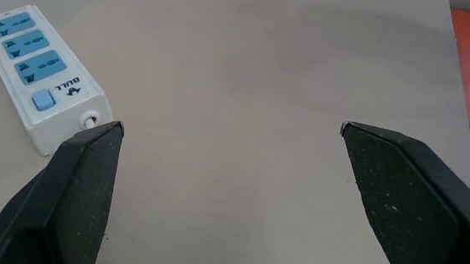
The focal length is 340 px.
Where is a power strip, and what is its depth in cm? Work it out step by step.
Position in the image: (59, 101)
Opposite edges: (7, 91), (76, 56)
Size in the image = √((76 − 7)² + (91 − 56)²) = 77 px
Physical size ≈ 5.3 cm
Depth = focal length × physical size / size in the image = 340 × 5.3 / 77 = 23.4 cm
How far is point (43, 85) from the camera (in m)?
0.226
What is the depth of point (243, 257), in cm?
18.2
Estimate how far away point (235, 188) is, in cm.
21.2
